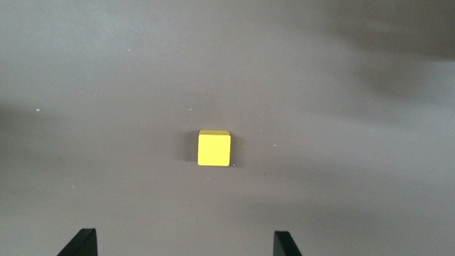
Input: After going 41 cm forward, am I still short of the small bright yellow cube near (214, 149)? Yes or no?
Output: no
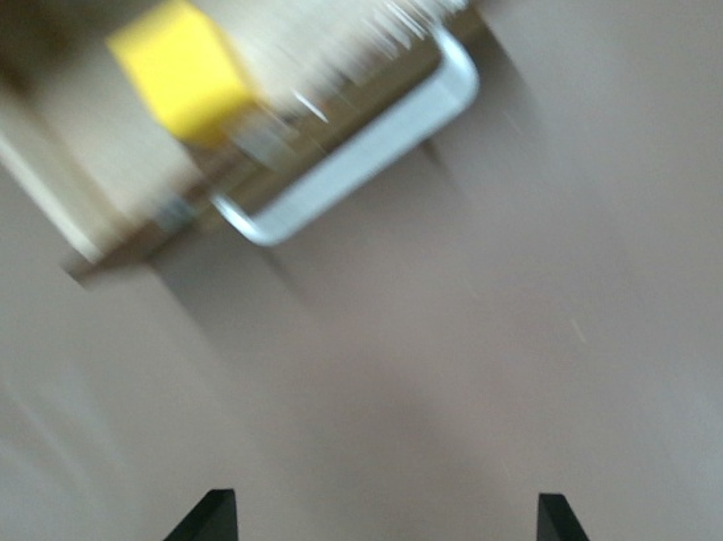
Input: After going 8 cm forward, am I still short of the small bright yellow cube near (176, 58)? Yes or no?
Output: yes
